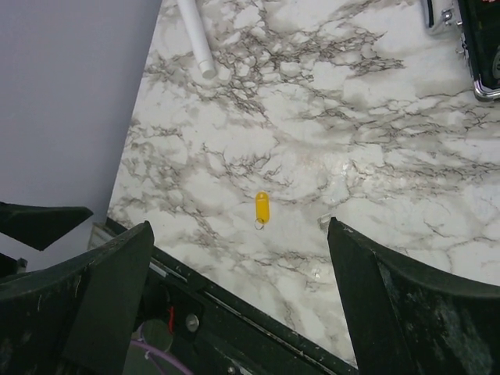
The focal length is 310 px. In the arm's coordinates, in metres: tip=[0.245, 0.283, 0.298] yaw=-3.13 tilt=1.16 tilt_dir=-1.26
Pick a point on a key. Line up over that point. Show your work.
Key: pixel (323, 223)
Where the gripper would land: (377, 240)
Offset right in the picture ≈ -0.069 m
Offset up in the picture ≈ 0.026 m
Picture right, in the arm's axes = (cos(yaw), sin(yaw)) = (cos(-3.13), sin(-3.13)) = (-1.000, -0.012)
Picture up, in the arm's axes = (-sin(yaw), cos(yaw)) = (0.012, -1.000)
Move = offset right × picture right + offset up × picture up = -0.069 × (-1.000, -0.012) + 0.026 × (0.012, -1.000) = (0.069, -0.025) m
Goal = tip + move = (0.245, 0.283) + (0.069, -0.025) = (0.314, 0.258) m
Distance to move = √(0.069² + (-0.025)²) = 0.073 m
Lined up before moving (within 0.02 m)? 0.073 ≥ 0.02, so no
